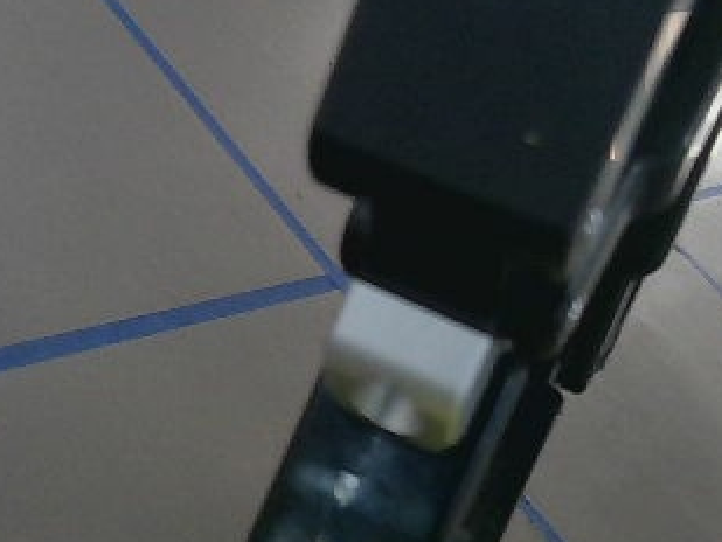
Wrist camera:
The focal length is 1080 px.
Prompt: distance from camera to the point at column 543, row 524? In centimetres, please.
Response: Roughly 50.5 cm from the viewpoint.

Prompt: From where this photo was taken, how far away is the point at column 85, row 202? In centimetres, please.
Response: Depth: 48.5 cm.

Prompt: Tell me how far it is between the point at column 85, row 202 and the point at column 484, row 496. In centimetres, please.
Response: They're about 34.2 cm apart.

